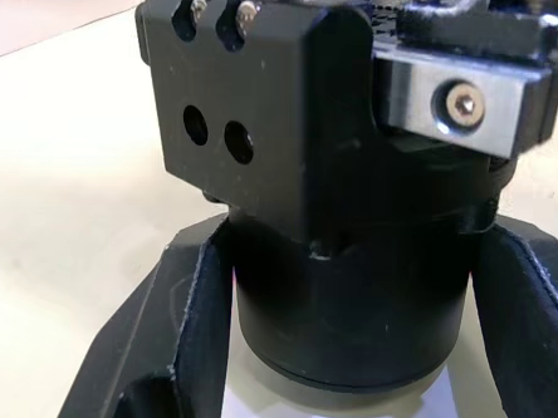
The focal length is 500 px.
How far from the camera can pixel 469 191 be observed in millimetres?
67

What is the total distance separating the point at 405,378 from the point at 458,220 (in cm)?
3.4

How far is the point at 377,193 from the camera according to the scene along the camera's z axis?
0.207 ft

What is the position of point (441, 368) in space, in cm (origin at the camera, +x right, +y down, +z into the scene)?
(3.4, 3.4, 10.3)

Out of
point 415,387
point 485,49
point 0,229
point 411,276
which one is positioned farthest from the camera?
point 0,229

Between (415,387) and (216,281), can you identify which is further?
(415,387)

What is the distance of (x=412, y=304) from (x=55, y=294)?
3.43 inches

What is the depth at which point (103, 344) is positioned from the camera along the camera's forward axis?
2.57 inches

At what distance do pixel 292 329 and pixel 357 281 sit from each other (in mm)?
16

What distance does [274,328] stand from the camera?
8.7 centimetres

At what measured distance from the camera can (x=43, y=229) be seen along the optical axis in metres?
0.143

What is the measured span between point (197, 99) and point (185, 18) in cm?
1.2

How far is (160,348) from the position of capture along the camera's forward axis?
62 mm

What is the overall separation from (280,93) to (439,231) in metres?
0.033

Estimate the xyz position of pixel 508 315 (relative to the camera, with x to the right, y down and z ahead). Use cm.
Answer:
(3.6, 1.7, 7.5)

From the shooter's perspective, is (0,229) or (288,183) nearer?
(288,183)

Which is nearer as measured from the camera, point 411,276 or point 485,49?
point 485,49

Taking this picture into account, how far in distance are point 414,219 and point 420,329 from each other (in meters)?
0.025

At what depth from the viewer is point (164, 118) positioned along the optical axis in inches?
3.00

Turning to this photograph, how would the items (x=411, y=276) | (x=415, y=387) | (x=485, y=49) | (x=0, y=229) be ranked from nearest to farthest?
1. (x=485, y=49)
2. (x=411, y=276)
3. (x=415, y=387)
4. (x=0, y=229)

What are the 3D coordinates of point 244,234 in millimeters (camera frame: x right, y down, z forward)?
(-6, 4, 84)

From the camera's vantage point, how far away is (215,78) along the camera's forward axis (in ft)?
0.213

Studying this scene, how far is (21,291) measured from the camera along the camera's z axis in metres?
0.123
